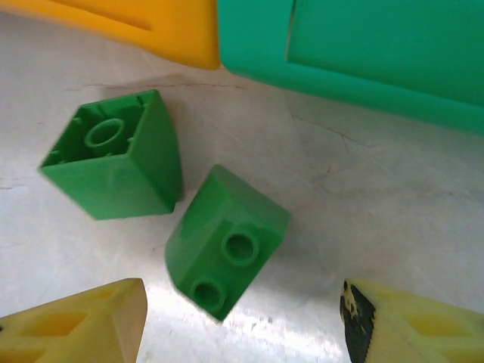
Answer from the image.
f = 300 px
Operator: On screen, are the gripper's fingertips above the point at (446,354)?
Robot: Yes.
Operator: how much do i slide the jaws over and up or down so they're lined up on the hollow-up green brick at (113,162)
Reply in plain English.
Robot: Needs 3.7 cm to the left and 4.0 cm up to point at the hollow-up green brick at (113,162).
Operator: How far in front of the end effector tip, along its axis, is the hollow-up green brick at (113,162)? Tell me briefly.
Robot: Roughly 1.1 cm ahead of the tips.
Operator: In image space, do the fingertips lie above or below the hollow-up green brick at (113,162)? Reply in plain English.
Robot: In the camera image, the fingertips are below the hollow-up green brick at (113,162).
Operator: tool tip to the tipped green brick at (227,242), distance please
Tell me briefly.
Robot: 2.7 cm, roughly.
